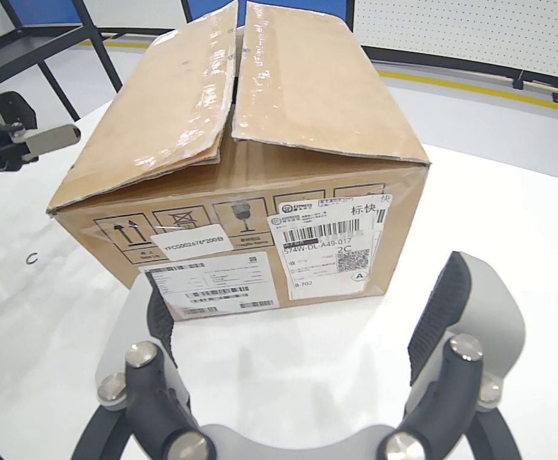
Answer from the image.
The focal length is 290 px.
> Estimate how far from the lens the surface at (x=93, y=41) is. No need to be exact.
About 78 centimetres.
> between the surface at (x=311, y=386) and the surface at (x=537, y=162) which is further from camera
The surface at (x=537, y=162).
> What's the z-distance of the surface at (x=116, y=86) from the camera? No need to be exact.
About 86 centimetres.
